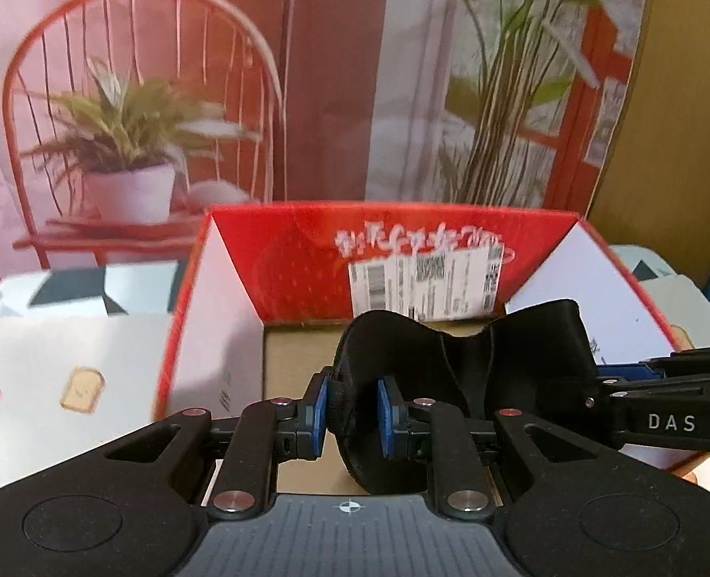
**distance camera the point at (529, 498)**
Approx. 57 millimeters

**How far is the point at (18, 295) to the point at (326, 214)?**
Approx. 404 millimeters

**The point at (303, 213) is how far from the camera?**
Approx. 275 millimeters

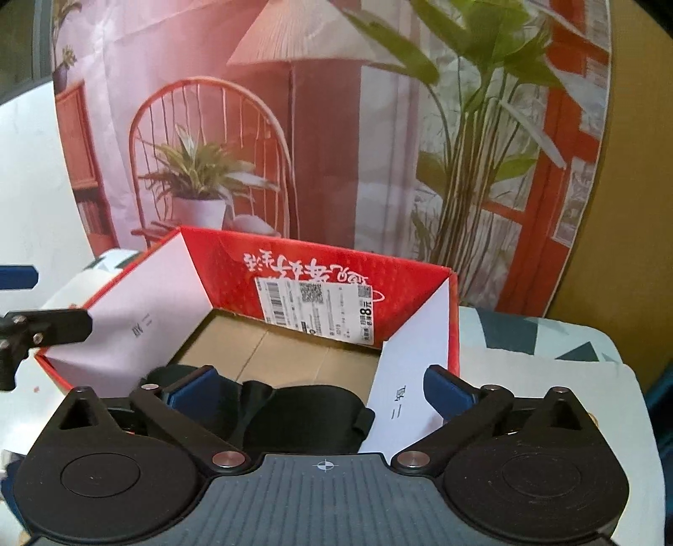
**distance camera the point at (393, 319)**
Approx. 311 millimeters

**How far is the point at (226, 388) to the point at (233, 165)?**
Approx. 408 millimeters

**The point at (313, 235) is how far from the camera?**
Approx. 583 millimeters

